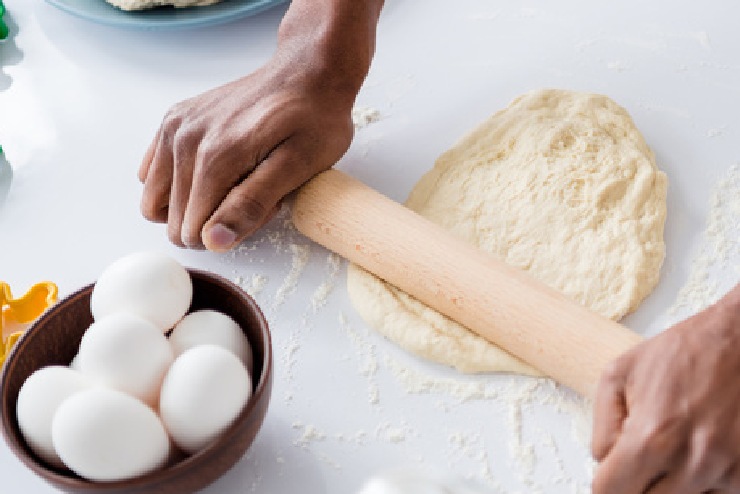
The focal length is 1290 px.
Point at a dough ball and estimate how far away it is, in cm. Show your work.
Location: (537, 218)
Edge pixels: (379, 331), (644, 141)
Size in the image = √((644 − 379)² + (331 − 141)²) = 326 px
True size ≈ 20.0 cm
Depth = focal length × true size / size in the image = 1290 × 20.0 / 326 = 79.1 cm
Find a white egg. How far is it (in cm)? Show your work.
Location: (108, 436)
Edge pixels: (54, 422), (170, 451)
Size in the image = √((170 − 54)² + (451 − 422)²) = 120 px
True size ≈ 5.7 cm
Depth = focal length × true size / size in the image = 1290 × 5.7 / 120 = 61.3 cm
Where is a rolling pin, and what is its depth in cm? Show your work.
Location: (460, 281)
Edge pixels: (299, 191), (608, 362)
Size in the image = √((608 − 299)² + (362 − 191)²) = 353 px
True size ≈ 20.1 cm
Depth = focal length × true size / size in the image = 1290 × 20.1 / 353 = 73.5 cm
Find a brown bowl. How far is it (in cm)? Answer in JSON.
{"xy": [178, 473], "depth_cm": 62.5}
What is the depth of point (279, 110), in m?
0.793
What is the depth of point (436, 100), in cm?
88.2
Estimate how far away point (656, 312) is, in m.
0.757
